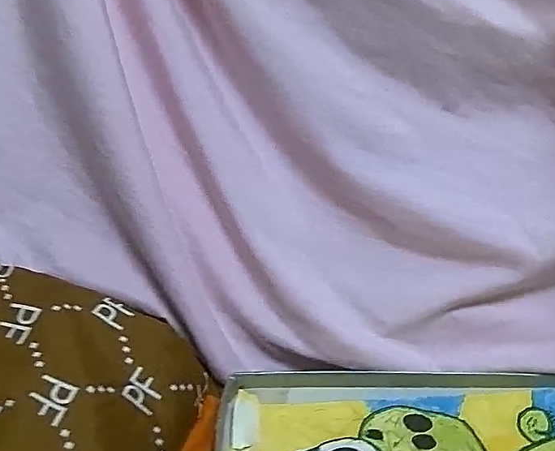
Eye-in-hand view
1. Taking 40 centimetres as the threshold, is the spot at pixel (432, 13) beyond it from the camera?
Yes
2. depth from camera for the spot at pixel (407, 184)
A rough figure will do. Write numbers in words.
Fifty-two centimetres
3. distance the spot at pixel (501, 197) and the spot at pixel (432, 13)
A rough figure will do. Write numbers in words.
Eighteen centimetres
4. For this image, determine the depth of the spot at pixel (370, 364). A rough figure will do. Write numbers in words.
Fifty-one centimetres
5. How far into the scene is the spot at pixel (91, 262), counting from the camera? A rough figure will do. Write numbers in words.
Fifty-two centimetres
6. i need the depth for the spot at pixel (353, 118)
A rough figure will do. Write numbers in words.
Fifty-three centimetres
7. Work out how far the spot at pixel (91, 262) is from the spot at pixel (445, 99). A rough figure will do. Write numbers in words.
Thirty-five centimetres
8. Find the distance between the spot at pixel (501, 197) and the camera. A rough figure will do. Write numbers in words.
Fifty-two centimetres
